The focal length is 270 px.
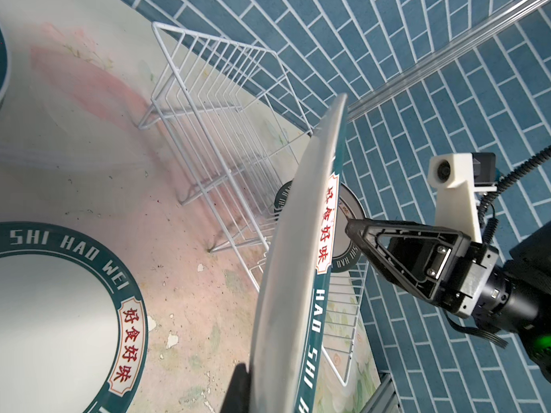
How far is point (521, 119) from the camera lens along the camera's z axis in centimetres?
69.1

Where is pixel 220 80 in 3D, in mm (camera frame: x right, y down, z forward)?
(-120, -248, 571)

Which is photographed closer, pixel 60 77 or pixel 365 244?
pixel 365 244

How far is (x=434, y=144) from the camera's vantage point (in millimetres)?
781

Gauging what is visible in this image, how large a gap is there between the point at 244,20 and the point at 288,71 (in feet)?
0.580

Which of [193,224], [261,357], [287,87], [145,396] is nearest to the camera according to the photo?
[261,357]

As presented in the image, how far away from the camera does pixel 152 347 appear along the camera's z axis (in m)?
0.270

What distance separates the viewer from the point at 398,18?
646 millimetres

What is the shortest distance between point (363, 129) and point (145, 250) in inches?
30.41

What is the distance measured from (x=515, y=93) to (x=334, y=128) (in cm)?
84.4

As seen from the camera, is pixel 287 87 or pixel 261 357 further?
pixel 287 87

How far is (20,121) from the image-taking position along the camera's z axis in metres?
0.244

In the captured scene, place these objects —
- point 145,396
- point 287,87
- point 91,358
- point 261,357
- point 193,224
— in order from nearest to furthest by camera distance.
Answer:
point 261,357
point 91,358
point 145,396
point 193,224
point 287,87

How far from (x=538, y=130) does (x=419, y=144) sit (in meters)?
0.232

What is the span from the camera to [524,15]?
713mm

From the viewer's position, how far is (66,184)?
0.843 feet

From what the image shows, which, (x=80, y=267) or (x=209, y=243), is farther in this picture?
(x=209, y=243)

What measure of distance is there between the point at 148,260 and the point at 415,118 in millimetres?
807

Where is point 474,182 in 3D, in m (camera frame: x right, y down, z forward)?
(0.173, -0.019, 0.251)

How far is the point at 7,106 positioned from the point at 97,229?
133 mm

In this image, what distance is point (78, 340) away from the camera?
21.6 cm

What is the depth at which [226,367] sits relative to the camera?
1.104 ft

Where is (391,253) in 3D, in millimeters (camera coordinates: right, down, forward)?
(106, 42, 255)
